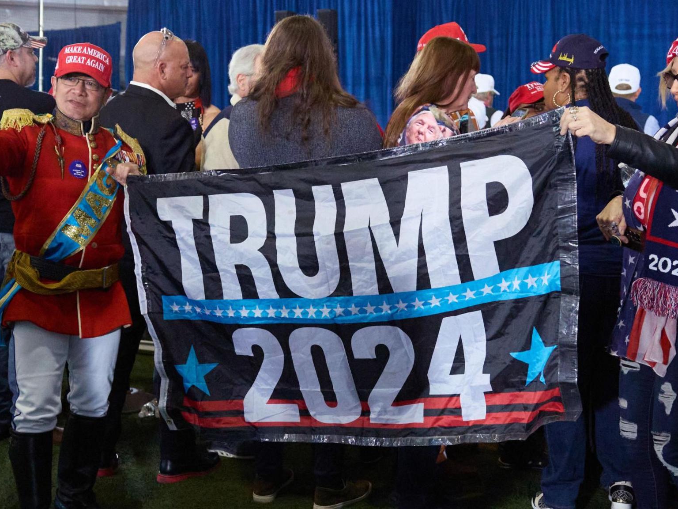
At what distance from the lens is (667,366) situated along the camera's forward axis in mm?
2468

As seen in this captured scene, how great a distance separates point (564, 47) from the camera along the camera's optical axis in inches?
114

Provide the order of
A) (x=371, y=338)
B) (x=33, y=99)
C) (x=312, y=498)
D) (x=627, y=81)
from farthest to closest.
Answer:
(x=627, y=81) > (x=33, y=99) > (x=312, y=498) > (x=371, y=338)

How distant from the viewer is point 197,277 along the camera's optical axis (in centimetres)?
292

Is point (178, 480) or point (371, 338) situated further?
point (178, 480)

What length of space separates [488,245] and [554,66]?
84 centimetres

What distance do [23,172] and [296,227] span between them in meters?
0.90

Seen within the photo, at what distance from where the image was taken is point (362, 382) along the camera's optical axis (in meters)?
2.75

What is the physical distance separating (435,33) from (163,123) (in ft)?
3.93

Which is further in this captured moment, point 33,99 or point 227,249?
point 33,99

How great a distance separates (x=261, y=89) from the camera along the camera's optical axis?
2930 millimetres

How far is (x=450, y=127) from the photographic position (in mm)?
2847

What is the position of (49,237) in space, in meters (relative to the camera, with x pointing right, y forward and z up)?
(-0.95, 2.74, 0.05)

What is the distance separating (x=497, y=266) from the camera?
256cm

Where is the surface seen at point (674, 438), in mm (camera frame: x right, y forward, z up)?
(993, 2450, -543)

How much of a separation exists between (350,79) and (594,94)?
18.9 feet

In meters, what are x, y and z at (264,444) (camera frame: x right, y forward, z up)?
(-0.29, 3.24, -0.74)

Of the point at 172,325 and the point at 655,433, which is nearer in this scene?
the point at 655,433

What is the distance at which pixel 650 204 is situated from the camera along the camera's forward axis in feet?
8.16

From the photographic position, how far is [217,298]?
2.90 metres

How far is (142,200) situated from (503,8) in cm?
635

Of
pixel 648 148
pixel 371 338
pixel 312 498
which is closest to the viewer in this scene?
pixel 648 148

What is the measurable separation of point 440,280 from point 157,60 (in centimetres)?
154
